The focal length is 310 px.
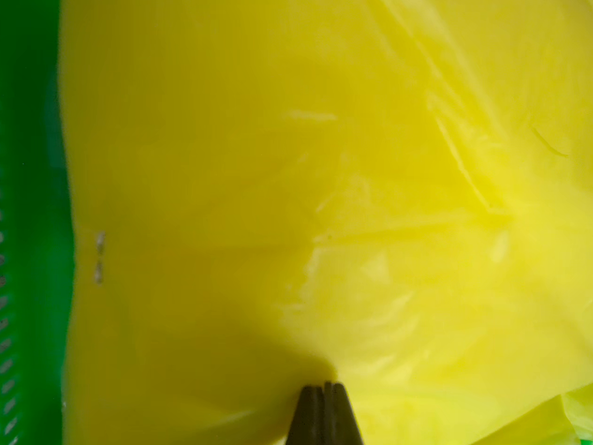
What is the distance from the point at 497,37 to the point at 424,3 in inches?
0.98

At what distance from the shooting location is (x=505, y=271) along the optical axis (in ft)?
0.318

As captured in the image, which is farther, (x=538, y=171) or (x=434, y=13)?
(x=538, y=171)

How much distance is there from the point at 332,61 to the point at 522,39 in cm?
5.8

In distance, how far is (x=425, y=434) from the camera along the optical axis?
122mm

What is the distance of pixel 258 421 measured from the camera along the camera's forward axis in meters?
0.094

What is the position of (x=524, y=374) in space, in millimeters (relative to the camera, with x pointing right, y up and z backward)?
(96, -59, -124)

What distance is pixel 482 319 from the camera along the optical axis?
101 mm

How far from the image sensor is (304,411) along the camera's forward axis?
0.081 metres

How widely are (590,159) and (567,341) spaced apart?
0.244ft

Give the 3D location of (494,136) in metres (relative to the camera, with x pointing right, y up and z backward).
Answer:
(0.056, 0.023, -0.083)

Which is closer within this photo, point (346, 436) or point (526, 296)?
point (346, 436)

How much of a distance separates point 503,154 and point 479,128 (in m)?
0.013

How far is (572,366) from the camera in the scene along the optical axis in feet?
0.457

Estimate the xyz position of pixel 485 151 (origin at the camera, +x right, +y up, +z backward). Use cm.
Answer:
(5.3, 1.9, -8.3)

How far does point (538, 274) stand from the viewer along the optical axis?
10.3 centimetres

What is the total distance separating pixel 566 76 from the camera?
0.291 ft

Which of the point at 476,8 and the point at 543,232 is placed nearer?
the point at 476,8

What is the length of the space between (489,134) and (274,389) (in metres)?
0.093

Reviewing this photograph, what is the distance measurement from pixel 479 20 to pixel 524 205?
0.176 feet

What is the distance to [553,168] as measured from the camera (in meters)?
0.095
